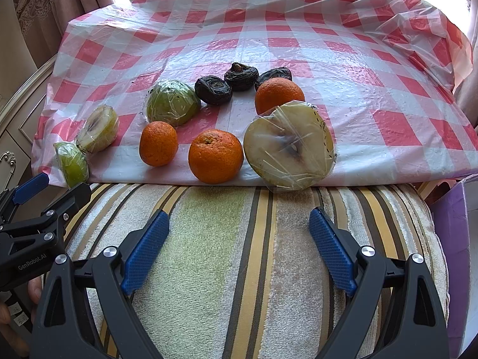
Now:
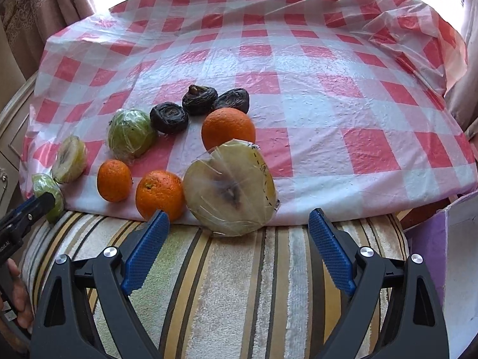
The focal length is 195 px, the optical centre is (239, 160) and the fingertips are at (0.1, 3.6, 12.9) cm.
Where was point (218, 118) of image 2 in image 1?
[276, 83]
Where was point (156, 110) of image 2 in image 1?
[202, 81]
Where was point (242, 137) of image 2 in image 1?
[299, 100]
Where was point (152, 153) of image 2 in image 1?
[195, 122]
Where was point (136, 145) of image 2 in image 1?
[181, 112]
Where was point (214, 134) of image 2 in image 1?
[271, 98]
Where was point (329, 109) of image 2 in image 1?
[358, 93]
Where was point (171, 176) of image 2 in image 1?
[229, 134]
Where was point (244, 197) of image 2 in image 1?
[306, 151]
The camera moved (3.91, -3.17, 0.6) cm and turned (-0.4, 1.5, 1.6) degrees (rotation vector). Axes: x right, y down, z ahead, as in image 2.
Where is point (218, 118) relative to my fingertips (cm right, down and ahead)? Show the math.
In image 1: (276, 83)
Lens distortion: small
Corrected for the turn = (276, 83) rotated by (0.4, -1.5, -1.6) degrees = (269, 81)
Disparity in x = 269 - 218 = 51 px
Pixels from centre = 269 - 239 = 30 px
Depth = (focal length * move right - pixels from centre * move ahead) / disparity = (195 * 3.91 - 30 * 0.6) / 51 = (762.45 - 18) / 51 = 744.45 / 51 = 14.6 cm
Right of the camera = (x - centre x) * depth / focal length = (218 - 239) * 14.6 / 195 = -1.6 cm
Down from the camera = (y - centre y) * depth / focal length = (118 - 160) * 14.6 / 195 = -3.1 cm
Offset = (right, down, depth) - fingertips = (-1.6, -3.1, 14.6) - (0.1, 3.6, 12.9) = (-1.7, -6.7, 1.7) cm
Would the fingertips close on that exact spot? no
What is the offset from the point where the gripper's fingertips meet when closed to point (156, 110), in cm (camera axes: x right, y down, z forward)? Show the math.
In image 1: (202, 81)
Lens distortion: too large to triangulate
Depth by eye ~ 18.0 cm
Right of the camera ~ -8.4 cm
Down from the camera ~ -5.0 cm
Offset = (right, down, depth) - fingertips = (-8.4, -5.0, 18.0) - (0.1, 3.6, 12.9) = (-8.5, -8.6, 5.1) cm
Would the fingertips close on that exact spot? no
